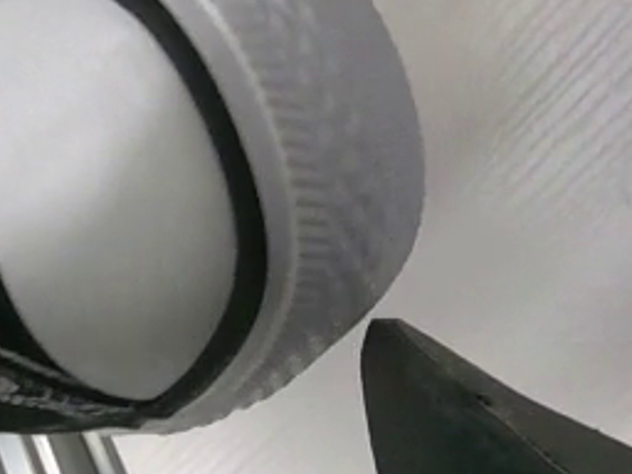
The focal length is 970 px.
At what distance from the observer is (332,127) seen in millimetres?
122

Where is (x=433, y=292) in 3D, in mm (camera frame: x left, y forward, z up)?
(-37, 331, -18)

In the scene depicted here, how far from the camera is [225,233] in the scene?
0.397ft

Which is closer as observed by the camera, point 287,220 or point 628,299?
point 287,220

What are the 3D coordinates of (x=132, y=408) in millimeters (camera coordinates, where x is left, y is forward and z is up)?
(27, 139, -25)

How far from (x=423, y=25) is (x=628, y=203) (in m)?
0.094

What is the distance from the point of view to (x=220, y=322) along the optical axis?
129 millimetres

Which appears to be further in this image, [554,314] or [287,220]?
[554,314]

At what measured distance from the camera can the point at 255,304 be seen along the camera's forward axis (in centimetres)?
12.7

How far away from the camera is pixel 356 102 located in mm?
125

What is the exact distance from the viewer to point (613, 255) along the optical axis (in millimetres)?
294

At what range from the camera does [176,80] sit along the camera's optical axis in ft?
0.373

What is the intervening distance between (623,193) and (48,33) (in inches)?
8.28

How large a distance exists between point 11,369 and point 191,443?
0.266 metres

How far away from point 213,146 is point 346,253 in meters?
0.024

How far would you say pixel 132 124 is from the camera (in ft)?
0.381

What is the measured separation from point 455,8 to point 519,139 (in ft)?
0.170

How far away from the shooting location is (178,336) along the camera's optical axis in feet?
0.414

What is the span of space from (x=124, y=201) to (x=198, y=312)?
0.057 ft

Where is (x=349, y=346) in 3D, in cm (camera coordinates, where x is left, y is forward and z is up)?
(-1.0, 35.0, -3.9)
